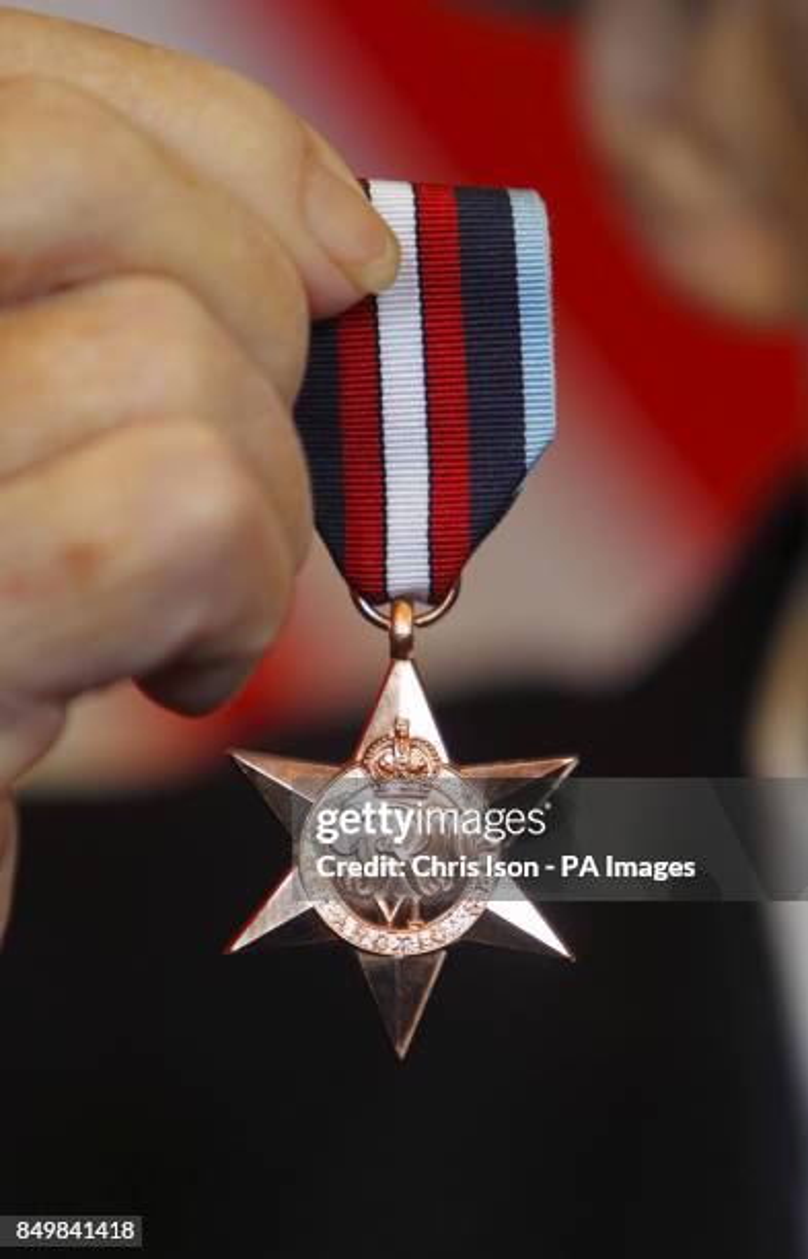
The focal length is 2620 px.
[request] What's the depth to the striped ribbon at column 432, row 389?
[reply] It's about 30.5 centimeters away.
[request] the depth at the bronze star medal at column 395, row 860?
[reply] 29.2 centimeters, roughly.
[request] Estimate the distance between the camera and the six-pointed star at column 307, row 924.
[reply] That's 29.1 centimeters.
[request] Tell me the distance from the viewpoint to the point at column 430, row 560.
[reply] Roughly 30.4 centimeters from the viewpoint.
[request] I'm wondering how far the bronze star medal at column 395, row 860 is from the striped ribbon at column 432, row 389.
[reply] Around 5.5 centimeters.
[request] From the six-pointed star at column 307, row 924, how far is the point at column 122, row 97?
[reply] It's about 9.3 centimeters.
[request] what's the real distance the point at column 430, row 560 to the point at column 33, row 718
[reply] Looks like 5.1 centimeters.
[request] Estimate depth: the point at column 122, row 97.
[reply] Somewhere near 28.2 centimeters.
